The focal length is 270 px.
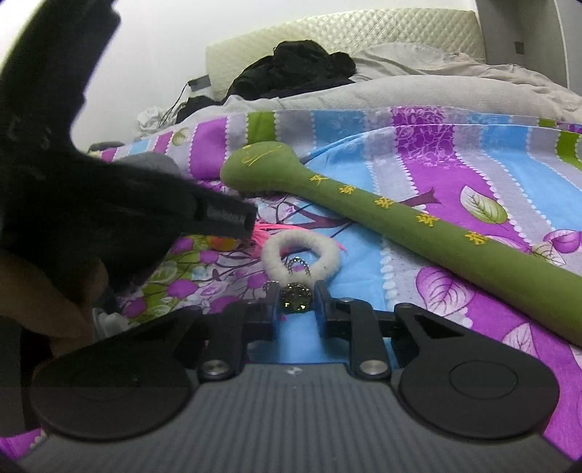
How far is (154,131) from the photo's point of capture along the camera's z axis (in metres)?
1.43

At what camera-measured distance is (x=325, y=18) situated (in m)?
1.30

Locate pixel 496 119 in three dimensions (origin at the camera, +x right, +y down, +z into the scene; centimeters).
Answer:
(30.2, -15.8, 30.0)

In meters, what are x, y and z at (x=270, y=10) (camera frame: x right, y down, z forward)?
(-0.168, -1.406, 1.358)

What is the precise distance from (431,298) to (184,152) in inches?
17.15

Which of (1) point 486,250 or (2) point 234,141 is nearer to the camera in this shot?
(1) point 486,250

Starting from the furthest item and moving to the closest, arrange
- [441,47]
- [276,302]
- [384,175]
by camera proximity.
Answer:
[441,47] > [384,175] > [276,302]

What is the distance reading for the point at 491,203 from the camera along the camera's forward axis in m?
0.20

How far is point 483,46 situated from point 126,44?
2.32 meters

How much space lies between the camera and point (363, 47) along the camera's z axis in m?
1.34

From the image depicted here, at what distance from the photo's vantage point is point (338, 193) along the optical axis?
0.24 metres

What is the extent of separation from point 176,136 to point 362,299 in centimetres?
44.7

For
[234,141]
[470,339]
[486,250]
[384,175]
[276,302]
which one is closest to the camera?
[470,339]

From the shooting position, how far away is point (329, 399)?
46mm

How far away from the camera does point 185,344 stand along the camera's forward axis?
2.66 inches

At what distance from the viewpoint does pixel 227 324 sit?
7.8cm

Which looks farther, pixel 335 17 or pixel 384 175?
pixel 335 17

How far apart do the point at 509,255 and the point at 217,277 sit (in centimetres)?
20.5

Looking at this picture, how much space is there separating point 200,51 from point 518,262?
2059mm

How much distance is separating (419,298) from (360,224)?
0.10m

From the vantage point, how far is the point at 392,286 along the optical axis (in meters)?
0.16

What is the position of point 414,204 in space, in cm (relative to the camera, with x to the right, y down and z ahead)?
(10.7, -1.9, 22.5)

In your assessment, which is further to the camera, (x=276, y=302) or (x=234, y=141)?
(x=234, y=141)
